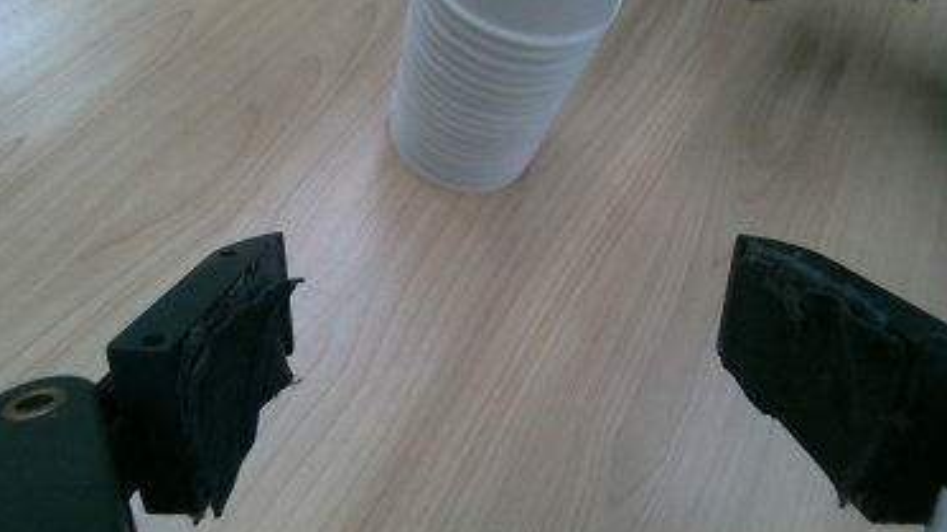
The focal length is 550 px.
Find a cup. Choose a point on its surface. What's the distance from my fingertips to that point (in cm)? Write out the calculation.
Where the fingertips would meet: pixel (500, 289), depth ≈ 11.2 cm
Cup: pixel (512, 11), depth ≈ 16.9 cm
Ahead = object depth - fingertip depth = 16.9 - 11.2 = 5.7 cm
Right of the fingertips ≈ 0.9 cm
Down from the fingertips ≈ -8.2 cm
Total distance = √(ahead² + right² + down²) = √(5.7² + 0.9² + (-8.2)²) = 10.0 cm
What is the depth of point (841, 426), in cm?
7.4
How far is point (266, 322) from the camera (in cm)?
8.5
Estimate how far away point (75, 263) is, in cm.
21.2
